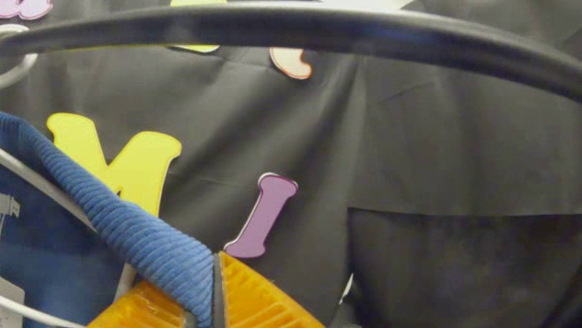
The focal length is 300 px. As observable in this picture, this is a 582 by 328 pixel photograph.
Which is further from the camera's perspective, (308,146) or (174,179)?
(308,146)

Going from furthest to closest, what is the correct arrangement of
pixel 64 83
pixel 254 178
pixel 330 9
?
pixel 254 178 > pixel 64 83 > pixel 330 9

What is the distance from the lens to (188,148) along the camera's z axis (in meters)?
0.737

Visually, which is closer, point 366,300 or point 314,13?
point 314,13

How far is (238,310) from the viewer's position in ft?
0.317

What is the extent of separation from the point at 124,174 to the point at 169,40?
2.235 feet

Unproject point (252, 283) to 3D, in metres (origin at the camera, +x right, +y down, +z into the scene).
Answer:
(-0.013, 0.058, 0.117)

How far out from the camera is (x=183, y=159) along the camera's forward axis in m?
0.732

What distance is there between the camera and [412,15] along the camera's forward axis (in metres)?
0.080

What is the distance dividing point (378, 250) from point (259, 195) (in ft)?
1.344

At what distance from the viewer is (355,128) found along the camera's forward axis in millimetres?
1003

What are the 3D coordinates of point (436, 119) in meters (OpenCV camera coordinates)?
(0.413, -0.122, 0.737)

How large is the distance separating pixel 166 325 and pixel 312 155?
867mm

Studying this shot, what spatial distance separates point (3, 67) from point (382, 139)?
1113 millimetres

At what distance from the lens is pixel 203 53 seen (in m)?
0.749

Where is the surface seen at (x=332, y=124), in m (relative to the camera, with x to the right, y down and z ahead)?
(0.144, -0.143, 0.976)

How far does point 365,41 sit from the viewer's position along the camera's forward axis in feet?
0.282

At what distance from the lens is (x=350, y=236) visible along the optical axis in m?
0.967

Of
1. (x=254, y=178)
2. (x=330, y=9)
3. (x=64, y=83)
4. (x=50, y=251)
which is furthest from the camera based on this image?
(x=254, y=178)

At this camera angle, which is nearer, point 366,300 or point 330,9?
point 330,9

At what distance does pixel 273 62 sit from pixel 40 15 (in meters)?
0.719

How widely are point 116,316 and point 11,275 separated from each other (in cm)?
14.0

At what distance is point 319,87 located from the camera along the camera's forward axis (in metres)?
0.949
